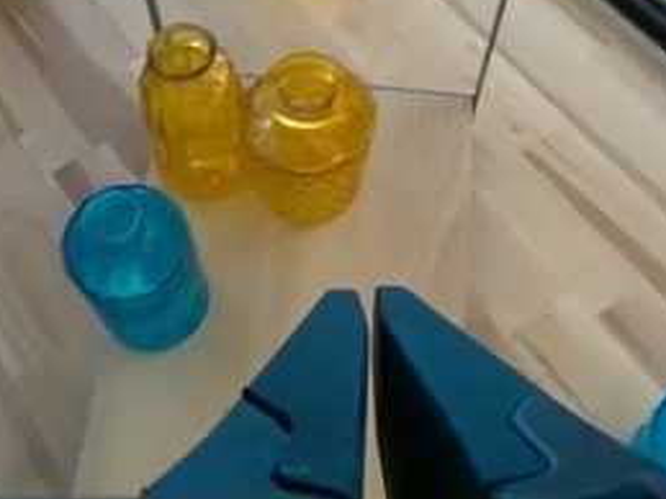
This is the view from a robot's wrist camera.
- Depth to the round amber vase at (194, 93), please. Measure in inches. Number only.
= 17.0
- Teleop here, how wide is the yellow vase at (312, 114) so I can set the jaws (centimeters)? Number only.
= 6.5
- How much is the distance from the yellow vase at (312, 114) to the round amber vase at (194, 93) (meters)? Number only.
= 0.063
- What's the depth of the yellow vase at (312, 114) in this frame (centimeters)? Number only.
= 42.1
